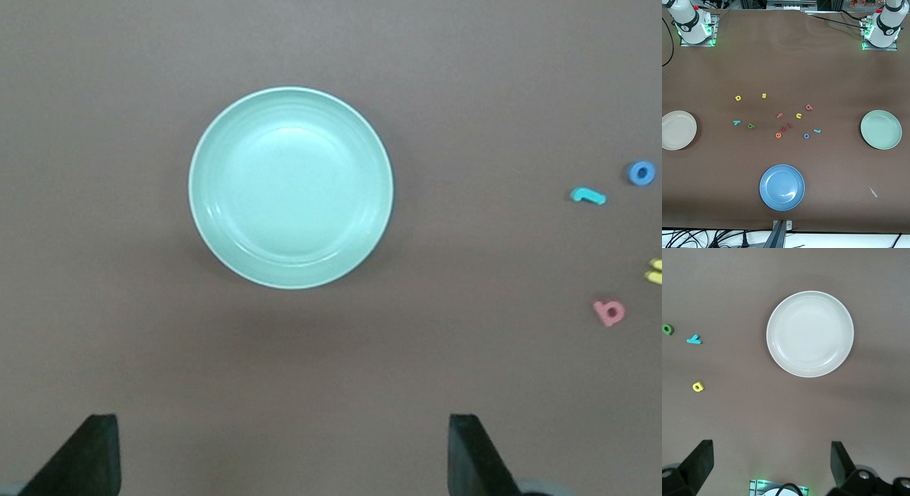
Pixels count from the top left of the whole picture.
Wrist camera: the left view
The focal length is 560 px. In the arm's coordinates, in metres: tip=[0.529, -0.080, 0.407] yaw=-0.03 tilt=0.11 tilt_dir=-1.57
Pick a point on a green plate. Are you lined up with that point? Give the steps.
Green plate: pixel (292, 188)
Where the gripper would land: (308, 197)
Offset right in the picture ≈ -0.015 m
Offset up in the picture ≈ 0.010 m
Picture right, in the arm's axes = (cos(yaw), sin(yaw)) = (cos(-0.03), sin(-0.03)) = (1.000, -0.030)
Picture up, in the arm's axes = (-sin(yaw), cos(yaw)) = (0.030, 1.000)
Move = offset right * picture right + offset up * picture up = -0.015 * (1.000, -0.030) + 0.010 * (0.030, 1.000) = (-0.015, 0.010) m
Goal = tip + move = (0.529, -0.080) + (-0.015, 0.010) = (0.514, -0.070) m
Length of the move = sqrt((-0.015)^2 + 0.010^2) = 0.018 m
Lined up (within 0.02 m)? 0.018 < 0.02, so yes
